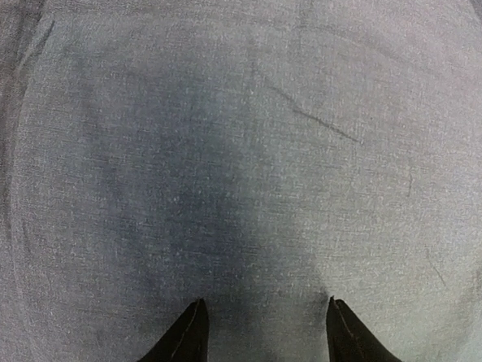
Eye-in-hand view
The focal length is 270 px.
- what depth is the grey cloth located at 264,144 at
A) 3.9 inches
B) 16.1 inches
C) 32.6 inches
D) 7.9 inches
- A)
- Determine whether the gripper is lined up with the grey cloth located at 264,144 to a tolerance of 1 inch.
A) Yes
B) No
- B)
